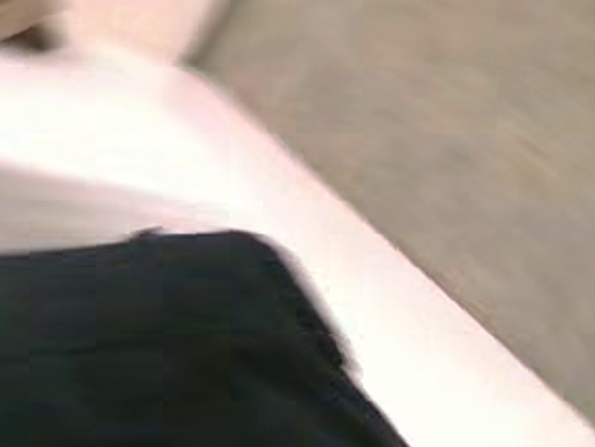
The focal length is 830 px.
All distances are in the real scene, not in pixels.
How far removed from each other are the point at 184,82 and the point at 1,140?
39.5cm

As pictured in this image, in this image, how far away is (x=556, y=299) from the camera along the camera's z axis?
0.67 metres

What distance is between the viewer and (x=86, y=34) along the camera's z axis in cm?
80.4

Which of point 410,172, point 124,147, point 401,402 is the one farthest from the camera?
point 410,172

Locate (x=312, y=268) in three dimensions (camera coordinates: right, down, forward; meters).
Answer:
(0.009, 0.031, 0.588)

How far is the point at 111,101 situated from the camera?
0.66 m

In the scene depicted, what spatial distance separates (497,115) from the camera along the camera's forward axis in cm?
72.0

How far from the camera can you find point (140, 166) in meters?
0.57

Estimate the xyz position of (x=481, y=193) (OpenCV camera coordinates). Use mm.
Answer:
(156, -27, 723)

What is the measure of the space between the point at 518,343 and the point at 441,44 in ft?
0.90

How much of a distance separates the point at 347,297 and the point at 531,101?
0.25 meters

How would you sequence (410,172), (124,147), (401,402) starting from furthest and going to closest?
(410,172) > (124,147) > (401,402)

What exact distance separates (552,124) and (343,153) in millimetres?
208

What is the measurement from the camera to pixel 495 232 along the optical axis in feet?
2.33

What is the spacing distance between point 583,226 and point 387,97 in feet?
0.73

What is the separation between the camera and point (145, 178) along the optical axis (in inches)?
21.93

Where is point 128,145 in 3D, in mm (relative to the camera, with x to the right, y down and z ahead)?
(-124, -58, 595)

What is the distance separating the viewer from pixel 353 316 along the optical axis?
0.55 meters

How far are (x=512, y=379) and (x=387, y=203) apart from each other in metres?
0.21

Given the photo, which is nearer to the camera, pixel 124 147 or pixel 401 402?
pixel 401 402

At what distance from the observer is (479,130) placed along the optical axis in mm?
730

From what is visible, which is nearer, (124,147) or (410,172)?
(124,147)
